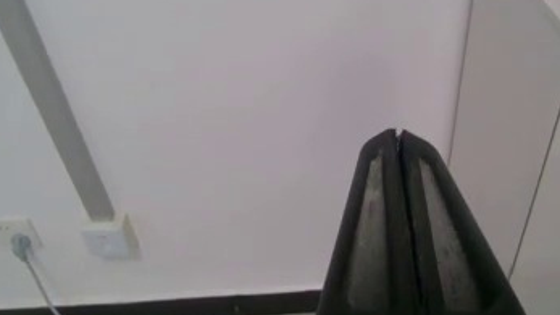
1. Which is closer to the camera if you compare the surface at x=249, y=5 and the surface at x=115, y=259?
surface at x=249, y=5
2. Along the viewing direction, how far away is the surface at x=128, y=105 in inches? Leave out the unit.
26.1
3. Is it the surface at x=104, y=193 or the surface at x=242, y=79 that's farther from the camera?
surface at x=104, y=193
